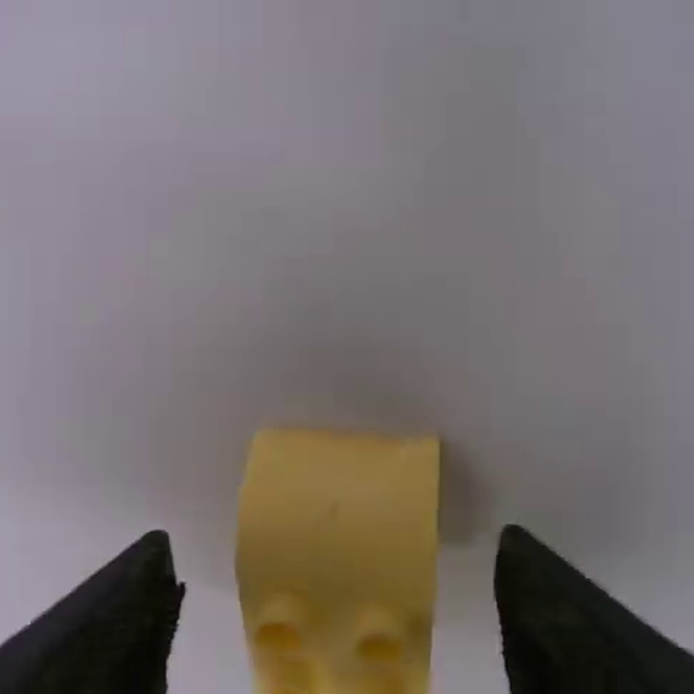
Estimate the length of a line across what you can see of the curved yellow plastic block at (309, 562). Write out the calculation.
Actual size ≈ 2.8 cm
Endpoints: (236, 560), (434, 568)
Apparent size = √((434 - 236)² + (568 - 560)²) = 198 px
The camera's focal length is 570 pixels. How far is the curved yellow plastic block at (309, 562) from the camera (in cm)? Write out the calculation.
Distance = focal length × actual size / apparent size = 570 × 2.8 / 198 = 8.1 cm
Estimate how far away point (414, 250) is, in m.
0.085
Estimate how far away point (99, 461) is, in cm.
11.4
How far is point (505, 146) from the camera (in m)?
0.077
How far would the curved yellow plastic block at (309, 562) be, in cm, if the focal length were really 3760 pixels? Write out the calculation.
Distance = focal length × actual size / apparent size = 3760 × 2.8 / 198 = 53.2 cm
